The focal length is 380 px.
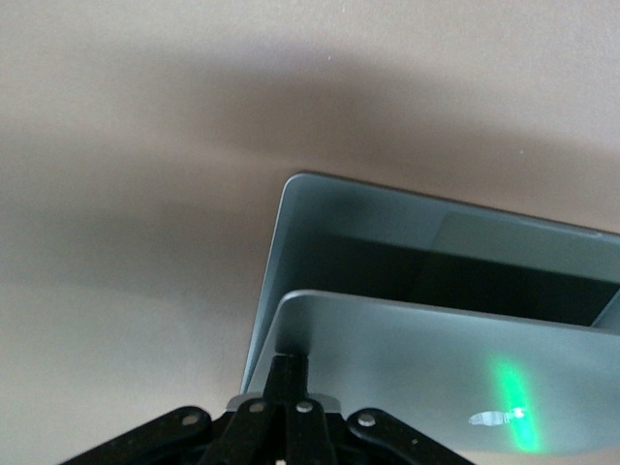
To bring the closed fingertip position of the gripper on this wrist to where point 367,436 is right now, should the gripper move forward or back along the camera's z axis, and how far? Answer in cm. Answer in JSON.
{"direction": "back", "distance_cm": 6.2}

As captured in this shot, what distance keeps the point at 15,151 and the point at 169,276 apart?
0.293 ft

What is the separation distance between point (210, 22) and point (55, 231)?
126 millimetres

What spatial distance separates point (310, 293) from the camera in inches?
5.56

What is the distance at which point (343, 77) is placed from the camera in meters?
0.162

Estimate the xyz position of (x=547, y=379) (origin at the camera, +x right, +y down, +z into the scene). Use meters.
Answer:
(0.126, 0.076, 0.199)

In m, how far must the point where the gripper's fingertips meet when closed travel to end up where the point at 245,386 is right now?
0.098

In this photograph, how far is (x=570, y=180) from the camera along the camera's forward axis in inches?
7.78

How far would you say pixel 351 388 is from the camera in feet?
0.626

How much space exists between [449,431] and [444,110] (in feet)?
0.673

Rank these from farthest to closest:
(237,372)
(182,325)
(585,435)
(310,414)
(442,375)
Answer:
1. (585,435)
2. (237,372)
3. (182,325)
4. (442,375)
5. (310,414)

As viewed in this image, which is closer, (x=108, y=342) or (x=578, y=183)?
(x=578, y=183)

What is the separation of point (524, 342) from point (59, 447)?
0.317m

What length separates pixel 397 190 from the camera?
7.55 inches

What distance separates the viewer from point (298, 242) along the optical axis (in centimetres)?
19.7

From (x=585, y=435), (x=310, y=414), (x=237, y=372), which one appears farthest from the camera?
(x=585, y=435)

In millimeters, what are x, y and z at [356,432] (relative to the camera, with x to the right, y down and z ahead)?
(12, 55, 105)

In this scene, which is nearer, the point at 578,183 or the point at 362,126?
the point at 362,126

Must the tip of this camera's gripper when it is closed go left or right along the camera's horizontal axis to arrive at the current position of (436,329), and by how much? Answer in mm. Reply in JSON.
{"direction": "right", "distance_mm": 63}

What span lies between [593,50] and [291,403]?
0.195 metres

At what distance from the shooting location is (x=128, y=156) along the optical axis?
0.171 m

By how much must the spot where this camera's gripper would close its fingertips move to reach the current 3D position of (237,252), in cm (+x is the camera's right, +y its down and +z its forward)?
(-3.0, -5.4, 3.7)

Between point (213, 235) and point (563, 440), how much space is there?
298 millimetres

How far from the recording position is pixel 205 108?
0.537 feet

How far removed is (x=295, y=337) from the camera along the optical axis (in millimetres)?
157

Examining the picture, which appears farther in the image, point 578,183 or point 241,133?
point 578,183

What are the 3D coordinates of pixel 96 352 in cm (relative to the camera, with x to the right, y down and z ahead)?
(-13.3, 7.1, 22.9)
